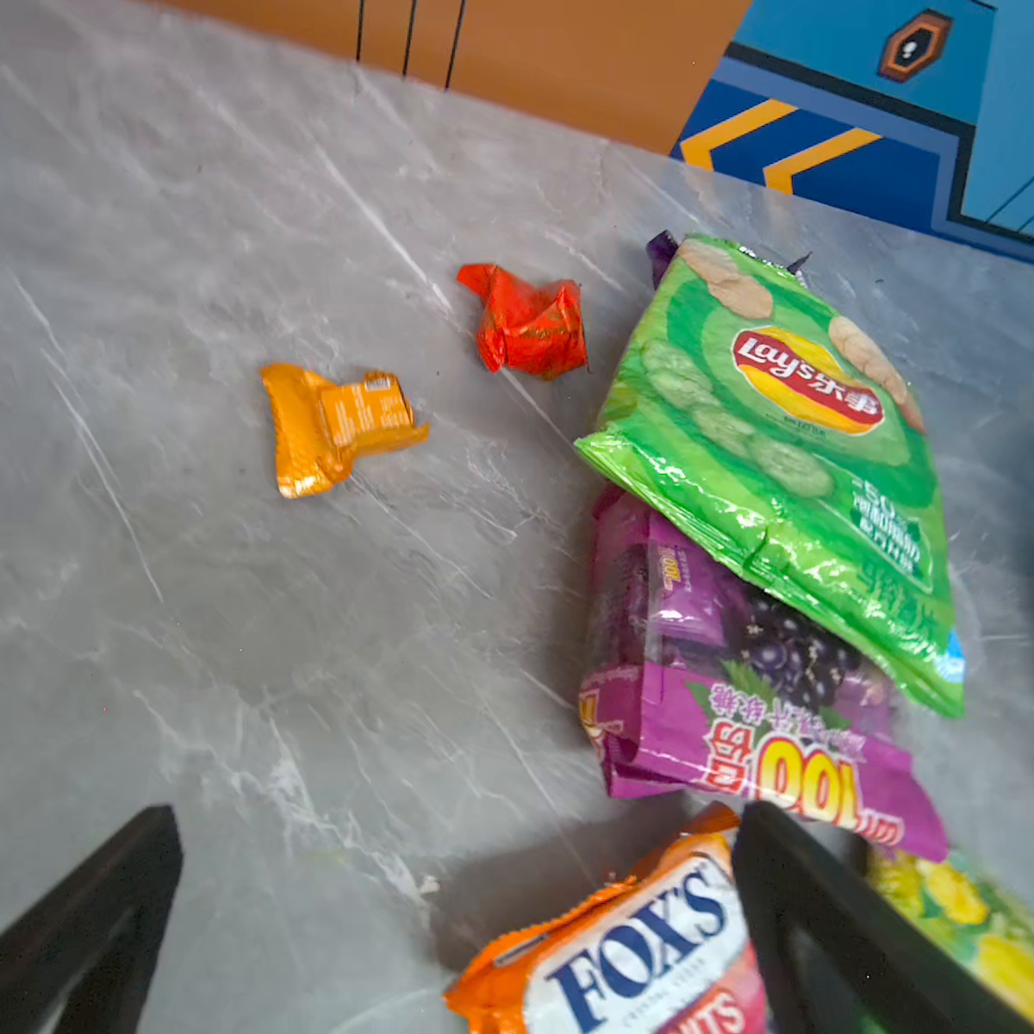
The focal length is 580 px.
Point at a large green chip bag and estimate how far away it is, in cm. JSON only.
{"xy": [759, 425], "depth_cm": 25.7}
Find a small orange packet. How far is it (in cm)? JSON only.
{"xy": [334, 421], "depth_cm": 28.9}
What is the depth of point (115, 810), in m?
0.217
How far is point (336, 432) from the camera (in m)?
0.288
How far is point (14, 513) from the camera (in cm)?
25.3
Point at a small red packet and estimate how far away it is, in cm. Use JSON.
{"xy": [529, 335], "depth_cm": 32.5}
